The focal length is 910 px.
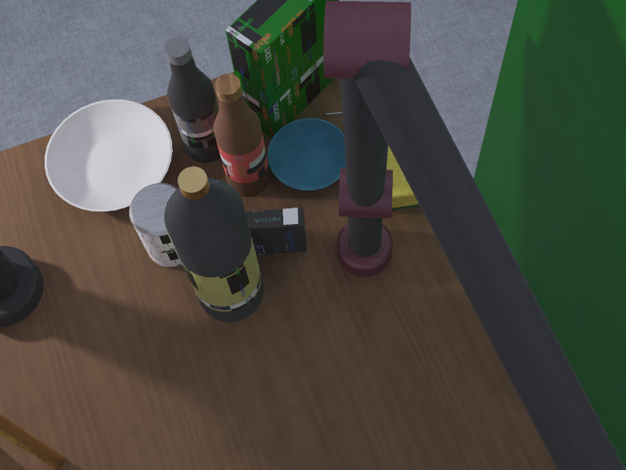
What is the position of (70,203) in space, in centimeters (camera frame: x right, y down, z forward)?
(-32.9, -4.3, 122.7)

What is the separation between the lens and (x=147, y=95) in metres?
2.244

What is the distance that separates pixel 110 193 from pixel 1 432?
426 mm

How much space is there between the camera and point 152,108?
1328mm

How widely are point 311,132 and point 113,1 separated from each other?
1291 mm

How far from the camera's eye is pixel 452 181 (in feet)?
2.096

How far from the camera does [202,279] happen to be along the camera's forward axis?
1.055 meters

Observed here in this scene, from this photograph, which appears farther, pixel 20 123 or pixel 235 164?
pixel 20 123

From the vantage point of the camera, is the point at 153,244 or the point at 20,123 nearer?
the point at 153,244

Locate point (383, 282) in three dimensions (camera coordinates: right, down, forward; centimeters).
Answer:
(9.3, 6.3, 119.9)

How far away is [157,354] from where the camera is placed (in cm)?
117.1

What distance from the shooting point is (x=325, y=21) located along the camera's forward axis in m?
0.638

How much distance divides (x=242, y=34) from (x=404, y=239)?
0.344 metres

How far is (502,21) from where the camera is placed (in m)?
2.290

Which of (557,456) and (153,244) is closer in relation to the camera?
(557,456)

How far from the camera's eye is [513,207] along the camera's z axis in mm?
1852
